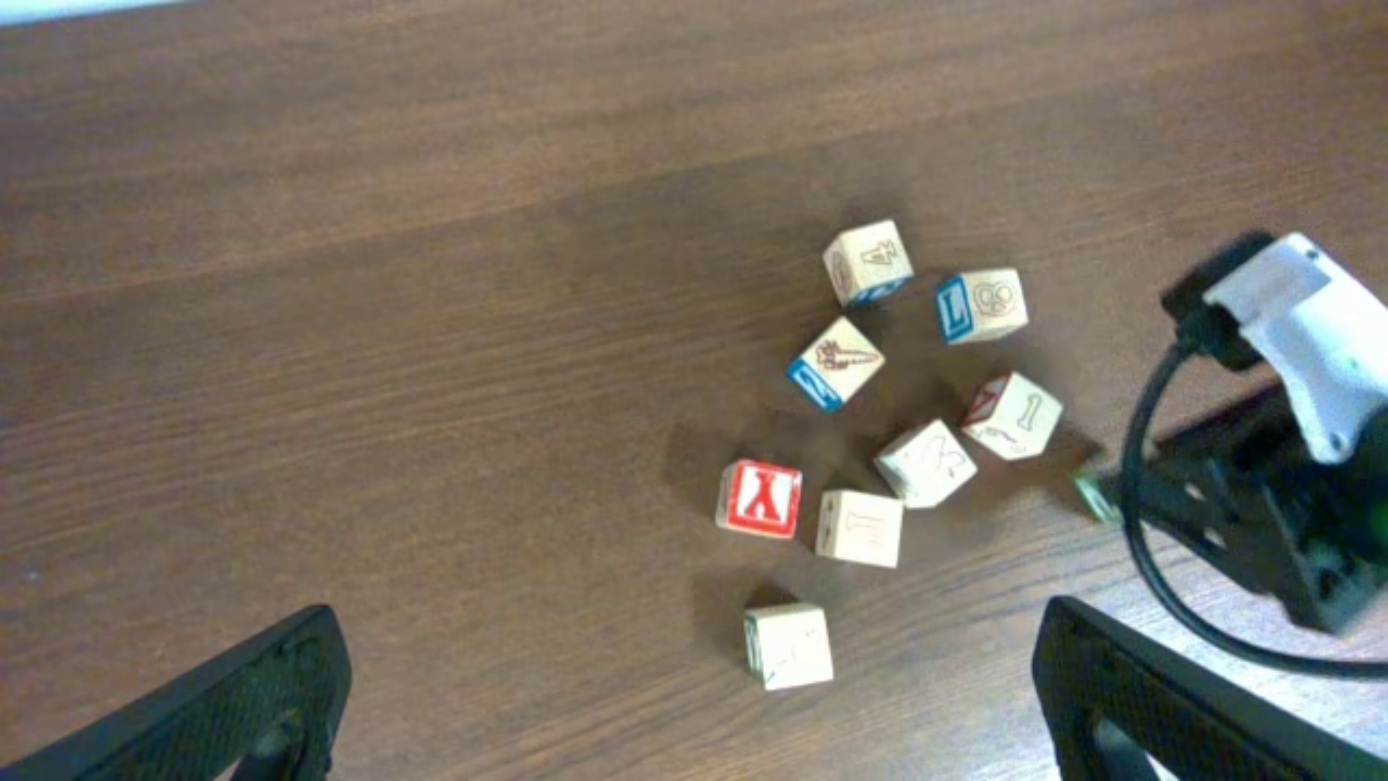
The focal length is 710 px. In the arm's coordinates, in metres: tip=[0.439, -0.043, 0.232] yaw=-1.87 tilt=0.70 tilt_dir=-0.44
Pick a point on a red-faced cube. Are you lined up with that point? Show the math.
Red-faced cube: at (760, 497)
Going straight down, the gripper lands at: (632, 582)
Error right in the picture ≈ 0.054 m
Error up in the picture ≈ 0.038 m
Picture right, in the arm's axes = (cos(yaw), sin(yaw)) = (cos(-1.87), sin(-1.87)) = (-0.295, -0.956)
Picture up, in the arm's axes = (-sin(yaw), cos(yaw)) = (0.956, -0.295)
Move = error right × picture right + error up × picture up = 0.054 × (-0.295, -0.956) + 0.038 × (0.956, -0.295) = (0.020, -0.063) m
Goal = tip + move = (0.439, -0.043) + (0.020, -0.063) = (0.459, -0.106) m
Length of the move = √(0.020² + (-0.063)²) = 0.066 m
Lined up (within 0.02 m)? 0.066 ≥ 0.02, so no
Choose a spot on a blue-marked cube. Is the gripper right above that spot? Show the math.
Blue-marked cube: at (840, 361)
Going straight down, the gripper lands at: (632, 582)
Error right in the picture ≈ 0.093 m
Error up in the picture ≈ 0.102 m
Picture right, in the arm's axes = (cos(yaw), sin(yaw)) = (cos(-1.87), sin(-1.87)) = (-0.295, -0.956)
Picture up, in the arm's axes = (-sin(yaw), cos(yaw)) = (0.956, -0.295)
Move = error right × picture right + error up × picture up = 0.093 × (-0.295, -0.956) + 0.102 × (0.956, -0.295) = (0.070, -0.119) m
Goal = tip + move = (0.439, -0.043) + (0.070, -0.119) = (0.509, -0.162) m
Length of the move = √(0.070² + (-0.119)²) = 0.138 m
Lined up (within 0.02 m)? 0.138 ≥ 0.02, so no
